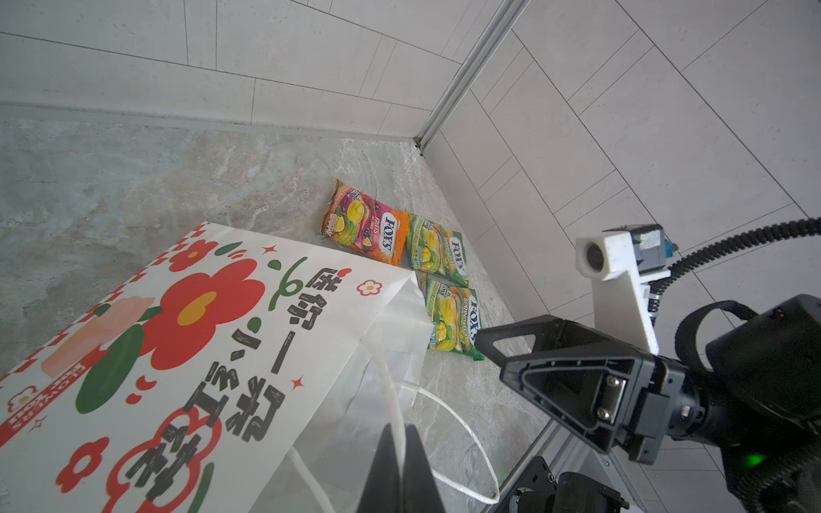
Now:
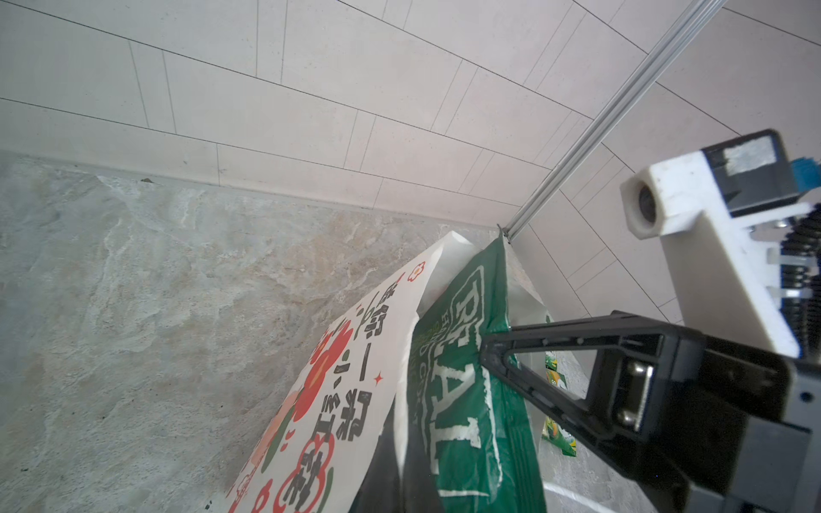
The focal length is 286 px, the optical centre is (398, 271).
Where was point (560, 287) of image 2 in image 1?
[472, 199]
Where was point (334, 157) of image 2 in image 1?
[166, 46]
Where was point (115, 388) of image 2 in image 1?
out of view
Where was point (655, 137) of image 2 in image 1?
[563, 25]
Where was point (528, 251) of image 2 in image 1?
[441, 162]
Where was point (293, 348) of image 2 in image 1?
hidden
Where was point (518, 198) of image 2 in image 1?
[428, 100]
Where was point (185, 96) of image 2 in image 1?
out of view
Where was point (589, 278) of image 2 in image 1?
[497, 188]
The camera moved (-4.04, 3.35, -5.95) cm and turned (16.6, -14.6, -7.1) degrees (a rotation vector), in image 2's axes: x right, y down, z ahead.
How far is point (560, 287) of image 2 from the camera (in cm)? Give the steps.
In image 1: (472, 199)
Lens distortion: small
Without the rotation = (472, 199) rotated by (-16.6, 14.6, 7.1) degrees = (558, 296)
Disparity in y = 296 - 287 = 9 px, too small to triangulate
Depth by eye ≈ 78.5 cm
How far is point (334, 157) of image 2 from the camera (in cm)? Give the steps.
In image 1: (166, 46)
Lens distortion: small, but non-square pixels can throw off triangulation
Depth by eye ≈ 61.3 cm
